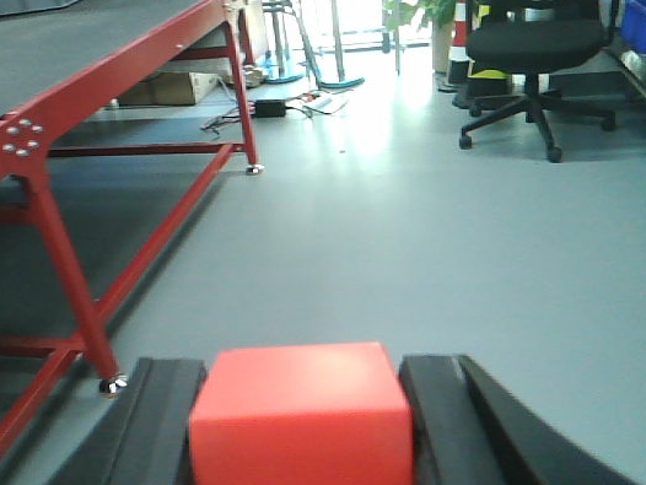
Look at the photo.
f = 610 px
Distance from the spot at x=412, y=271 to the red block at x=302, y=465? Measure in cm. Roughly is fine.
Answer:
181 centimetres
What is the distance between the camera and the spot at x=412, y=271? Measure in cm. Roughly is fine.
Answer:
188 centimetres
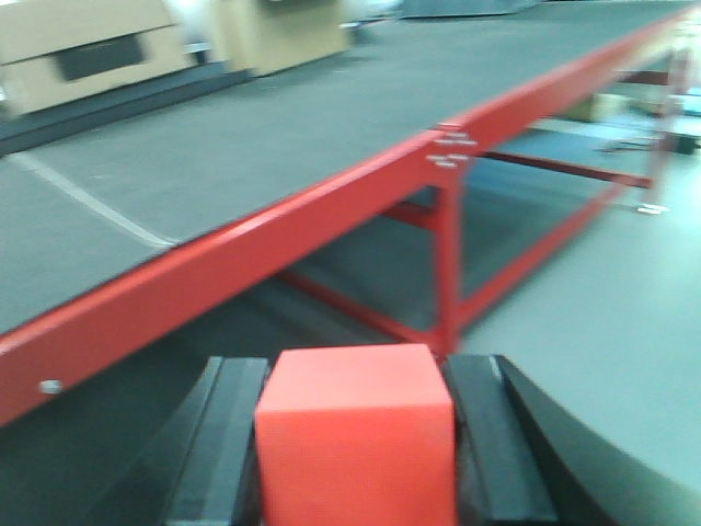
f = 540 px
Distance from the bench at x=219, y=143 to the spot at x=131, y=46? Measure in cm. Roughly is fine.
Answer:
50 centimetres
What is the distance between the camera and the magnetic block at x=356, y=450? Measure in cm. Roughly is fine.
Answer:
9 centimetres
